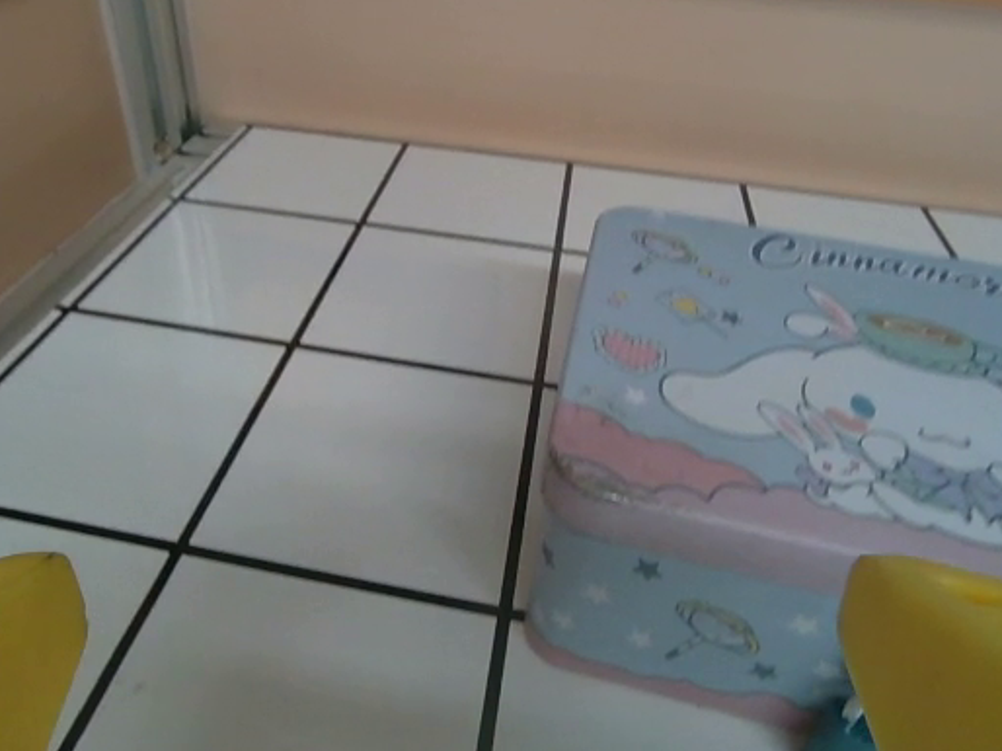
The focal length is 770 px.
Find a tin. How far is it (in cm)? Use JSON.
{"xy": [765, 424], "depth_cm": 18.0}
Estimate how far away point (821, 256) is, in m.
0.240
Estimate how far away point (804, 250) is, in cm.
24.2
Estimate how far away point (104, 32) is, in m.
0.454
